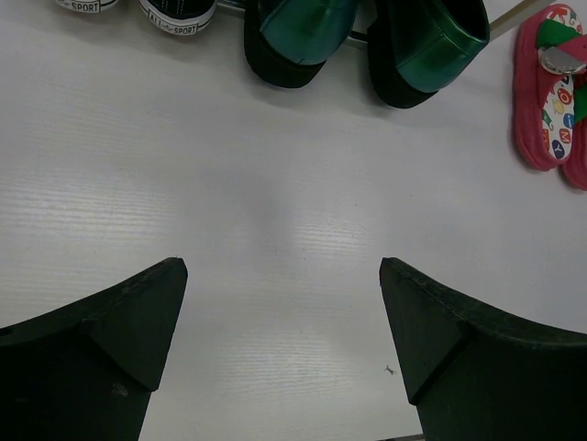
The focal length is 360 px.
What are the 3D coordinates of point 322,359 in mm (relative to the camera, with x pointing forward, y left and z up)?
(361, -26, -135)

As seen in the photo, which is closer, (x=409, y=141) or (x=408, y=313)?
(x=408, y=313)

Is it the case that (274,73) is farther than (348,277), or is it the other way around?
(348,277)

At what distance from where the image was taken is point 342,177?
39.0cm

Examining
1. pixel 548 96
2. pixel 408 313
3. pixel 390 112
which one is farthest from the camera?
pixel 548 96

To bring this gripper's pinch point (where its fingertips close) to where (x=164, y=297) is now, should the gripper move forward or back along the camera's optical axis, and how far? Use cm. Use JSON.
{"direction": "back", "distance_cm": 2.1}

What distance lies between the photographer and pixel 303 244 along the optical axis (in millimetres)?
365

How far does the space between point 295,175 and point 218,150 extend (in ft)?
0.265

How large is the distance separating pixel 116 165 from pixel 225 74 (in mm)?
135

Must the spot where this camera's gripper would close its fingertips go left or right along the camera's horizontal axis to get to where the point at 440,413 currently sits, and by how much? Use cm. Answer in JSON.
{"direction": "right", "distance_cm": 4.3}

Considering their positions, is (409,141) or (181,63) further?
(409,141)

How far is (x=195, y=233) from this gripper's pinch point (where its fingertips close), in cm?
19.5

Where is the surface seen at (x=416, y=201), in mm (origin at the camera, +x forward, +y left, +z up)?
(427, -144, 29)

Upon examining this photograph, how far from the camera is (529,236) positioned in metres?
0.498

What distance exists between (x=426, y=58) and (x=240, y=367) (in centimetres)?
32.9

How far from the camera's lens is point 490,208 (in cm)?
47.3

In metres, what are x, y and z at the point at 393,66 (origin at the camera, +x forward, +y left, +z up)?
(0.346, -0.095, 0.154)

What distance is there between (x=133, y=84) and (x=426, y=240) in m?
0.350

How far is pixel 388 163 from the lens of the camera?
41.5cm

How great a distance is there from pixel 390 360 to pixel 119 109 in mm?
367

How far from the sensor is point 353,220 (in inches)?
15.36

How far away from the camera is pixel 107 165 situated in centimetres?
30.3

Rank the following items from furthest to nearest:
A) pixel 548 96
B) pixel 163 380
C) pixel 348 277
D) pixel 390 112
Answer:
1. pixel 548 96
2. pixel 390 112
3. pixel 348 277
4. pixel 163 380

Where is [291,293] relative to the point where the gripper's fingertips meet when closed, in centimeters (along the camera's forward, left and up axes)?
(20.5, -0.1, -5.1)

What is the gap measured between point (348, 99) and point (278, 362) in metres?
0.288

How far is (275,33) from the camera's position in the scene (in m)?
0.280

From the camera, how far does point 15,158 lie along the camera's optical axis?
0.278 m
